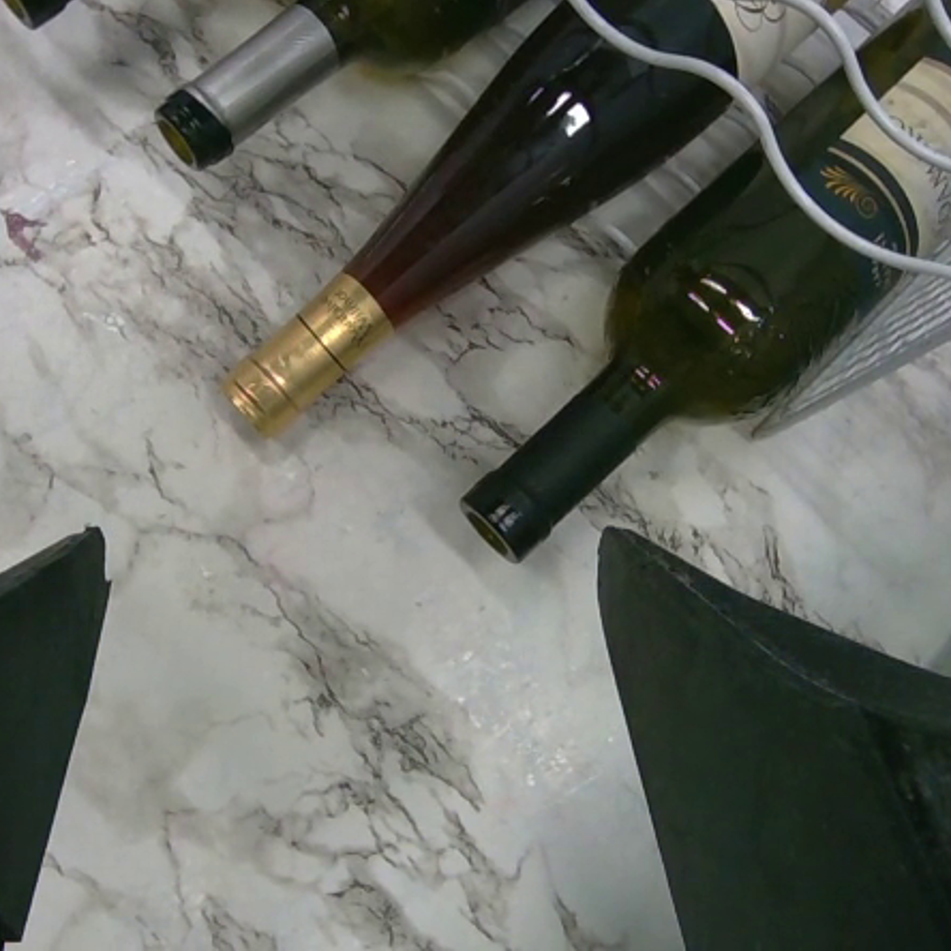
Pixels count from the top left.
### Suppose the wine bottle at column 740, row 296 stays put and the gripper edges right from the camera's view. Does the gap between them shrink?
yes

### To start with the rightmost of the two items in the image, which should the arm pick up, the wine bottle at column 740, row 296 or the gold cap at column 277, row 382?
the wine bottle

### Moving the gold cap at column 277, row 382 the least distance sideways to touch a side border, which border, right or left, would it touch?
left

